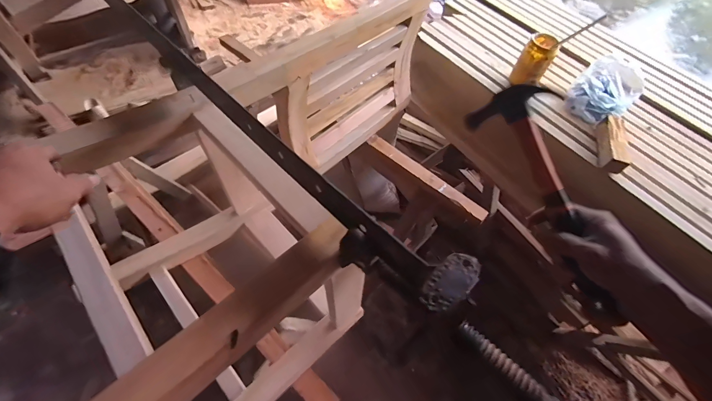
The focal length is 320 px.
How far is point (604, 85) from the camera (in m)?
0.926
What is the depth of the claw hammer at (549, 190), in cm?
41.9
